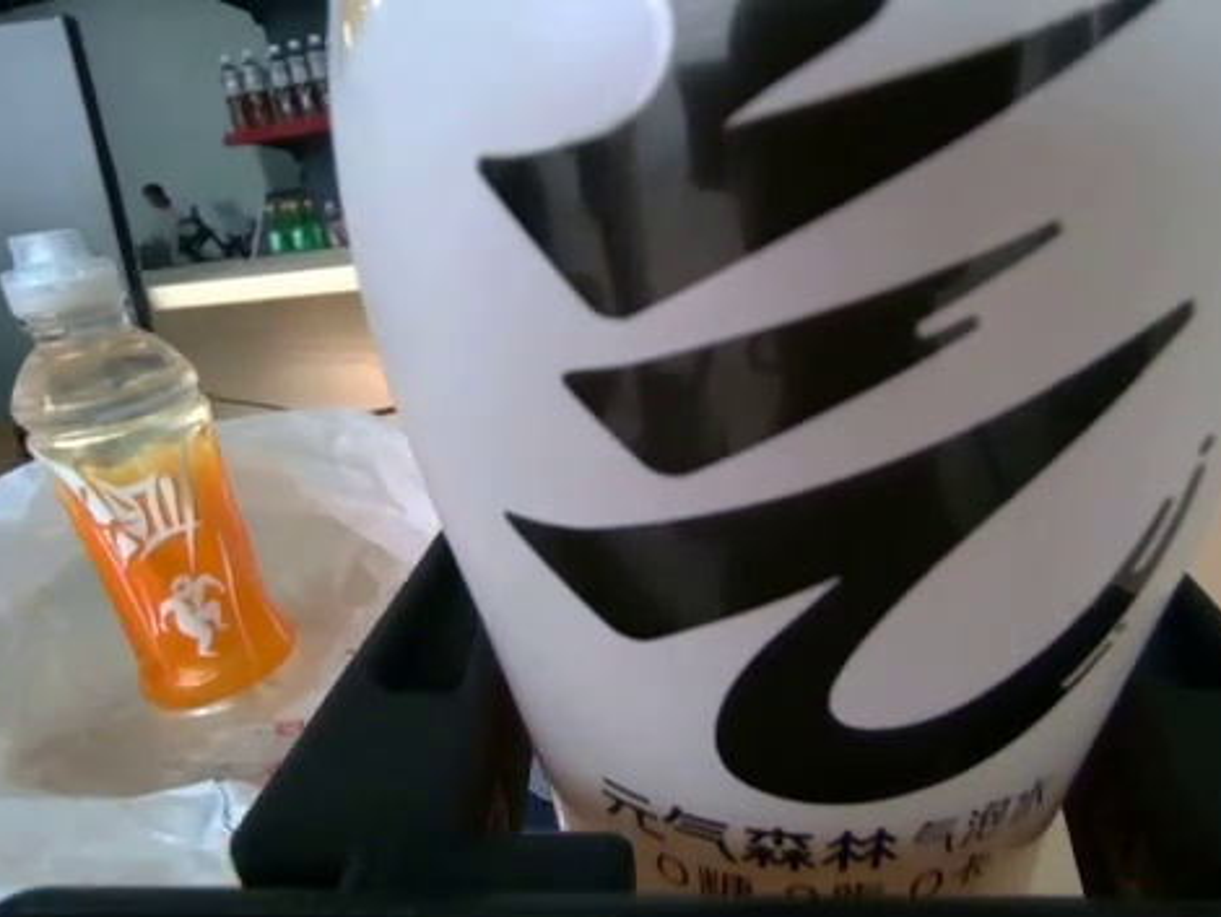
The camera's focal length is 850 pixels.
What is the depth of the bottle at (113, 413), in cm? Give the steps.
Real span ≈ 21.6 cm
Edge pixels: (29, 234), (242, 689)
Apparent span = √((242 − 29)² + (689 − 234)²) = 502 px
Distance = focal length × real span ÷ apparent span = 850 × 21.6 ÷ 502 = 36.6 cm
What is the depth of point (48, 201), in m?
0.67
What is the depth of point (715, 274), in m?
0.05
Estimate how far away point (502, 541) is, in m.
0.06
